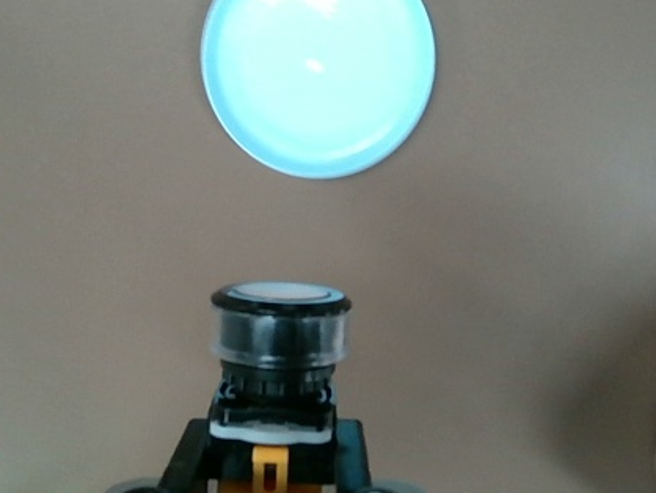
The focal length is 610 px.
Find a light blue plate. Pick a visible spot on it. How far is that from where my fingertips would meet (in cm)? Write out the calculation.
Where the fingertips would meet: pixel (272, 475), depth: about 16.4 cm
Light blue plate: pixel (317, 41), depth: about 49.4 cm
Forward = object depth - fingertip depth = 49.4 - 16.4 = 33.0 cm
Right of the fingertips: about 1.6 cm
Down from the fingertips: about -22.8 cm
Distance = sqrt(forward^2 + right^2 + down^2) = sqrt(33.0^2 + 1.6^2 + (-22.8)^2) = 40.1 cm
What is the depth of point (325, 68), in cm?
49.9
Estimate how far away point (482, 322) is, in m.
0.556
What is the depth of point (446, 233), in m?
0.535
